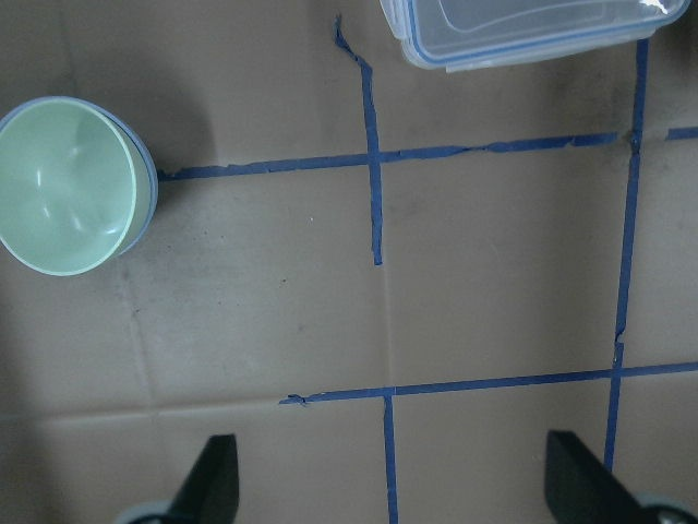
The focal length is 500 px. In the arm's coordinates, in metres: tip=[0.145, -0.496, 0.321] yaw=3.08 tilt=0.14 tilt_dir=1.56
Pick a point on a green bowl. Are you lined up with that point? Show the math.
Green bowl: at (79, 182)
Where the gripper would land: (362, 244)
Gap right in the image ≈ -0.251 m
Gap up in the image ≈ 0.064 m
Image right, in the arm's axes = (cos(yaw), sin(yaw)) = (cos(3.08), sin(3.08)) = (-0.998, 0.062)
Image up, in the arm's axes = (-sin(yaw), cos(yaw)) = (-0.062, -0.998)
Move = gap right * image right + gap up * image up = -0.251 * (-0.998, 0.062) + 0.064 * (-0.062, -0.998) = (0.247, -0.079) m
New position = tip + move = (0.145, -0.496) + (0.247, -0.079) = (0.392, -0.575) m
Length of the move = sqrt(0.247^2 + (-0.079)^2) = 0.259 m
Lined up (within 0.02 m)? 0.259 >= 0.02, so no
